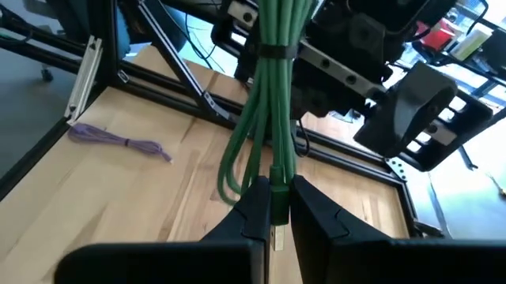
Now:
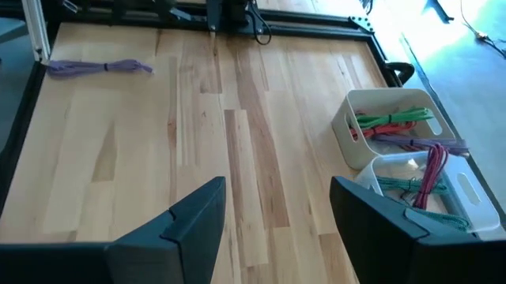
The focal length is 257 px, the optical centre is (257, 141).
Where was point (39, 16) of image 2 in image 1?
[90, 80]
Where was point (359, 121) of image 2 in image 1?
out of view
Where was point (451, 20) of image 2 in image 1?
[475, 168]
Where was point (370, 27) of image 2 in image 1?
[403, 174]
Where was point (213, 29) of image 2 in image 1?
[246, 134]
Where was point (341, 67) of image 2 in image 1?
[365, 209]
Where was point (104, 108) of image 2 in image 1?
[104, 187]
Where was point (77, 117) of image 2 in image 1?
[71, 189]
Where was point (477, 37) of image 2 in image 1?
[501, 193]
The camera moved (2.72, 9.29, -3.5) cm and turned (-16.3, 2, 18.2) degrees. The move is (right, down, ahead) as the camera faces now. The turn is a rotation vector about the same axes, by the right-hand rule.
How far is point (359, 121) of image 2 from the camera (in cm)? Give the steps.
In image 1: out of view, so can't triangulate
Depth by eye ≈ 51.3 cm
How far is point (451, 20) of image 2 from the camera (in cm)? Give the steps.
In image 1: (475, 168)
Lens distortion: small
Corrected for the turn = (475, 168) rotated by (16.3, -2, -18.2) degrees = (456, 26)
Parallax in y = 26 - 20 = 6 px, too small to triangulate
Depth by eye ≈ 265.6 cm
